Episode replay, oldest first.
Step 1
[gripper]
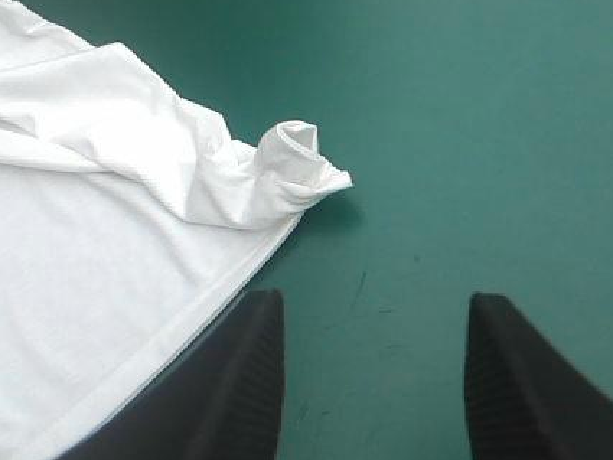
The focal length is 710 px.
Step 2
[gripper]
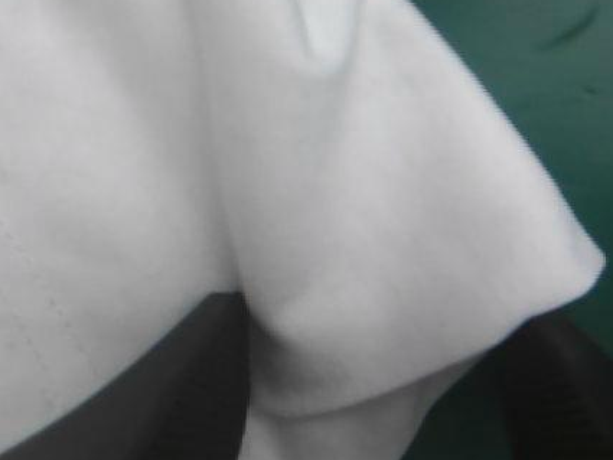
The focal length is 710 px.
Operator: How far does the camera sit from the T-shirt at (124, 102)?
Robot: It's roughly 10.9cm from the lens.
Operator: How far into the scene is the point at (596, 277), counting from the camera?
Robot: 11.4cm or so.
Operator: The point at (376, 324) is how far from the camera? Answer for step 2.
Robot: Close to 10.9cm.
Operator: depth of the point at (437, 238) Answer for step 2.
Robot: I'd say 10.6cm.
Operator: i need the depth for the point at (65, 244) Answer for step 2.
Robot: Approximately 11.5cm.
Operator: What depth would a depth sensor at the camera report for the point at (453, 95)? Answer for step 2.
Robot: 10.0cm from the camera.
